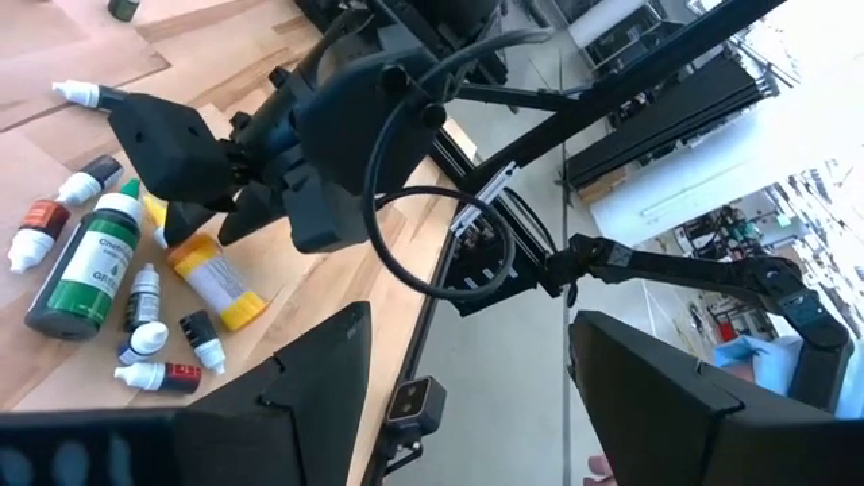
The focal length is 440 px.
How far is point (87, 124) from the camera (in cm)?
32.6
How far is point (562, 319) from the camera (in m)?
2.75
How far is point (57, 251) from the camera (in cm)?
27.7
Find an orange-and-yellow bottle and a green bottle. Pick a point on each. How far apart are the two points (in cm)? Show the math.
Orange-and-yellow bottle: at (196, 257), depth ≈ 31.1 cm
Green bottle: at (70, 308), depth ≈ 24.4 cm
Offset across the image ≈ 4.5 cm
Depth offset = 31.1 − 24.4 = 6.7 cm
Distance = √(offset across the image² + depth offset²) = √(4.5² + 6.7²) = 8.1 cm
